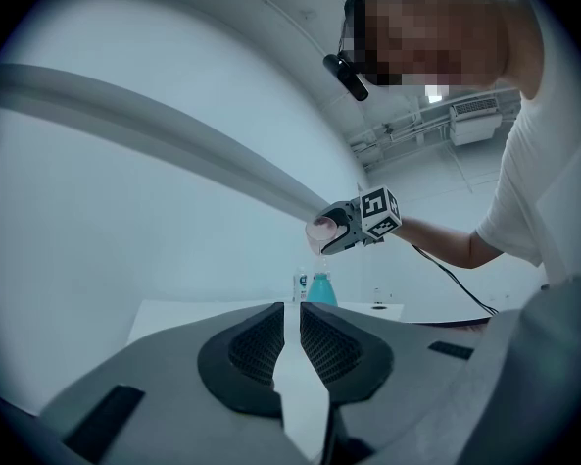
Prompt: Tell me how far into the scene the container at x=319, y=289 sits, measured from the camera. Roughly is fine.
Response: ~27 cm

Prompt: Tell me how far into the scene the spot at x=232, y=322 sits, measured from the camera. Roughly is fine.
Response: ~8 cm

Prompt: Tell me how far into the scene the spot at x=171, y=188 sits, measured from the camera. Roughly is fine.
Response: ~54 cm

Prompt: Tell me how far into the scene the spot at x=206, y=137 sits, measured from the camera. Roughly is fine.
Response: ~59 cm

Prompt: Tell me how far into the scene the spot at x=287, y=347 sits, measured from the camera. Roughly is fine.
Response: ~24 cm

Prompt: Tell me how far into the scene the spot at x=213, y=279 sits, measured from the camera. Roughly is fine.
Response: ~61 cm

